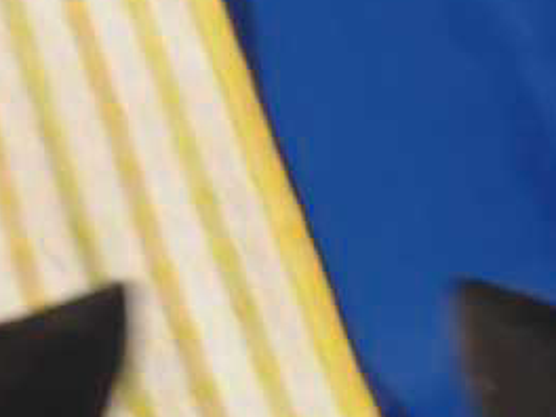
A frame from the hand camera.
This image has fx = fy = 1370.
**Question:** depth of the spot at [300, 87]
Use millimeters. Format: JSON
**Answer:** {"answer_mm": 308}

**Question:** Estimate the distance from the camera to the spot at [323, 140]. Use millimeters. Format: JSON
**Answer:** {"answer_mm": 303}

**Question:** Tell me the distance from the viewpoint to the spot at [291, 331]. Use millimeters. Format: JSON
**Answer:** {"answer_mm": 285}

**Question:** how far is the spot at [13, 232] from the spot at [369, 375] in real life
Use millimeters. Format: JSON
**Answer:** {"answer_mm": 81}

**Question:** What's the depth of the spot at [118, 129] in this frame (millimeters)? Format: JSON
**Answer:** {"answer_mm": 302}

